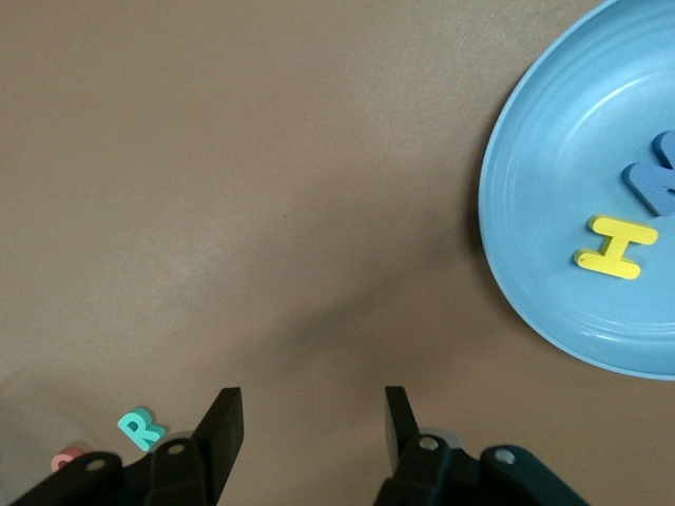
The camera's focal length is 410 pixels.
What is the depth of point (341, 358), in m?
0.28
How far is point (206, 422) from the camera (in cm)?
12.8
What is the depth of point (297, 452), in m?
0.31
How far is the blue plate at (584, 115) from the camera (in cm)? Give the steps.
Real size ≈ 16.7 cm
Edge pixels: (576, 23), (576, 356)
Size in the image = 356 − 23 = 333 px
Depth = focal length × real size ÷ size in the image = 410 × 16.7 ÷ 333 = 20.6 cm
